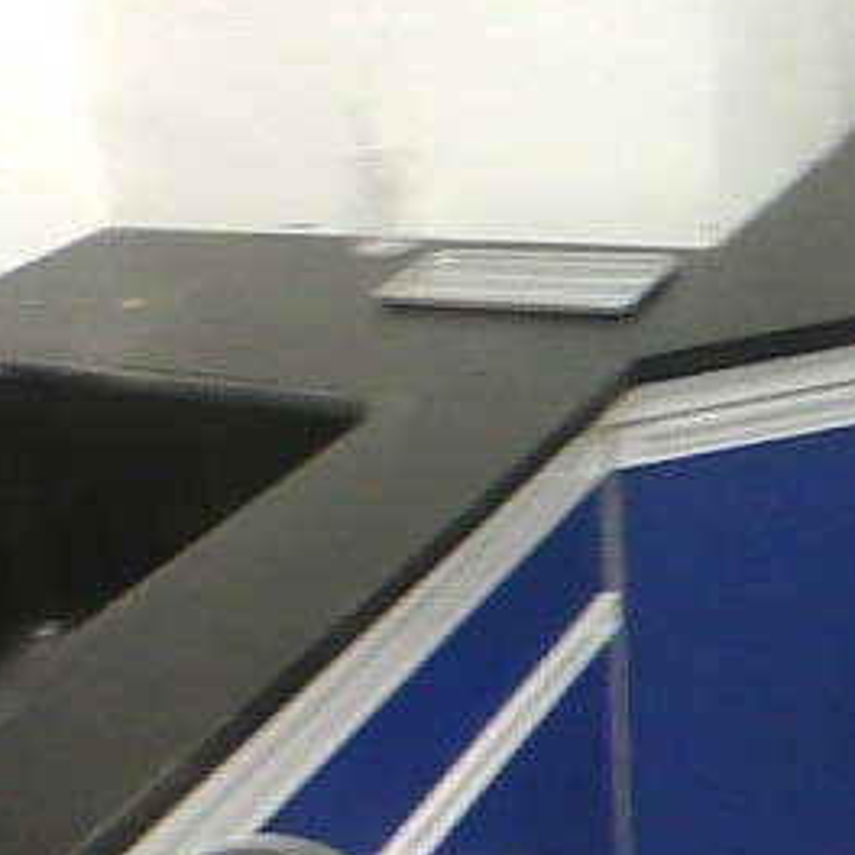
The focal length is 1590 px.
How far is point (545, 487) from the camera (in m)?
1.20
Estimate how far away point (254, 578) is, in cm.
96.9
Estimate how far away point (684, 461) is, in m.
1.30
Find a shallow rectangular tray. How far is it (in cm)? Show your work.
Pixel: (455, 280)
Opposite edges: (390, 281), (665, 281)
Apparent size = 665 - 390 = 275 px
Physical size ≈ 24.4 cm
Depth = focal length · physical size / apparent size = 1590 · 24.4 / 275 = 141.1 cm
